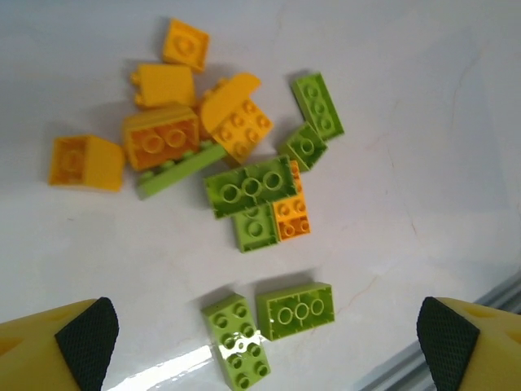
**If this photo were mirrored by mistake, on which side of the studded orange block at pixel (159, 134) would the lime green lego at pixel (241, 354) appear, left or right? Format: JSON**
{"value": "left"}

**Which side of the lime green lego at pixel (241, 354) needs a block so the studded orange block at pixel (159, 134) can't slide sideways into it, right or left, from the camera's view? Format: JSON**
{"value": "left"}

